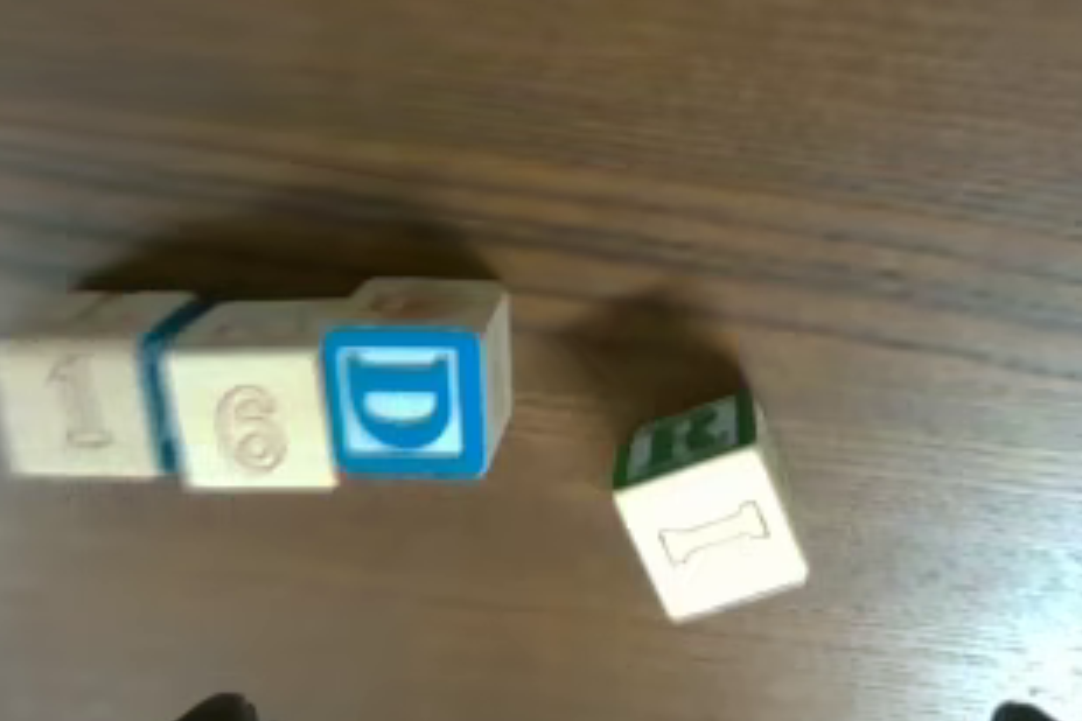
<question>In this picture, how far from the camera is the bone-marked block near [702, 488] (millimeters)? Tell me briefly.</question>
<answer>Looking through the camera, the bone-marked block near [702, 488] is about 215mm away.</answer>
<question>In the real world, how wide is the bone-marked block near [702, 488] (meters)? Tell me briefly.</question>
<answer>The bone-marked block near [702, 488] is approximately 0.031m in width.</answer>
